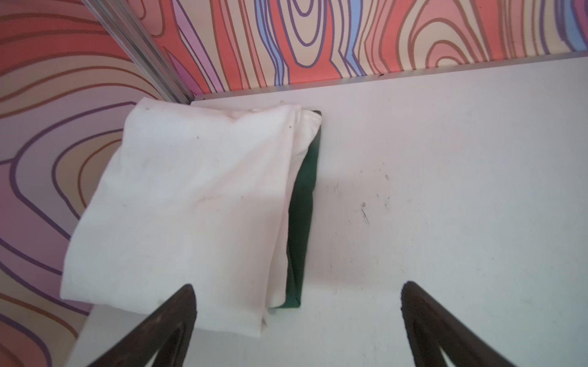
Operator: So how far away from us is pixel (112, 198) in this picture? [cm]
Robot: 21 cm.
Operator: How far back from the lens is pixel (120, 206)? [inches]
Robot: 8 in.
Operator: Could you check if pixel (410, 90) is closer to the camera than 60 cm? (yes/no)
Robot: Yes.
